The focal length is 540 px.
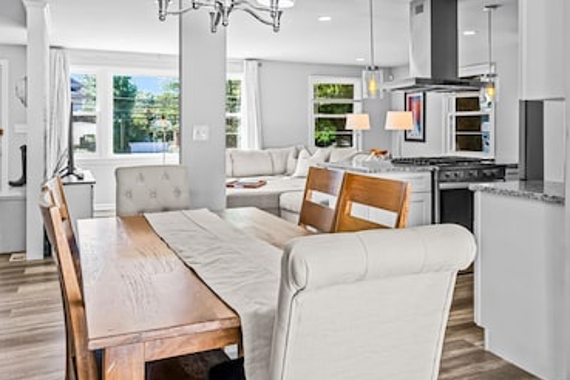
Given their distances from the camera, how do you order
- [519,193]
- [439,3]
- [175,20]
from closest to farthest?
[519,193]
[439,3]
[175,20]

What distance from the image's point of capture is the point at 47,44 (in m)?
5.14

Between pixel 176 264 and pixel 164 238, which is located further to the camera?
pixel 164 238

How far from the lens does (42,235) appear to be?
512 centimetres

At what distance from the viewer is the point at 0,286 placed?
4.23 meters

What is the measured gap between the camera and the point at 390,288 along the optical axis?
1167 mm

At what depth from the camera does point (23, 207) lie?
17.6 feet

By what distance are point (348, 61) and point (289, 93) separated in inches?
44.4

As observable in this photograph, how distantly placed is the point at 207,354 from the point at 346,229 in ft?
2.55

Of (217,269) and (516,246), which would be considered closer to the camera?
(217,269)

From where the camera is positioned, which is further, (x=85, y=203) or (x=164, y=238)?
(x=85, y=203)

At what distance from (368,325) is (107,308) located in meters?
0.70

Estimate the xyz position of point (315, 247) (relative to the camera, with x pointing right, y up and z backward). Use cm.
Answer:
(6, -11, -105)

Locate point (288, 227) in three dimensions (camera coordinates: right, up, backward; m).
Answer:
(0.02, -0.17, -2.49)

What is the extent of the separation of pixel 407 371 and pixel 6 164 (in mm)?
7396

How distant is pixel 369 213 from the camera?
447cm

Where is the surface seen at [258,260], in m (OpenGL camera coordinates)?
(-0.09, -0.24, -1.90)

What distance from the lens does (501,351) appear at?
2.88m

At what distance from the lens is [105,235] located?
2.38 m

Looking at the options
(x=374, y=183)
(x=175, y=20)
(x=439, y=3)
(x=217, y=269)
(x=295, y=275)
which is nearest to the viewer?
(x=295, y=275)

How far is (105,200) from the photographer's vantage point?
8117 mm

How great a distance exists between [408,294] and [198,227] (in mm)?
1433

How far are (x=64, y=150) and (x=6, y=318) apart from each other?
4797 millimetres
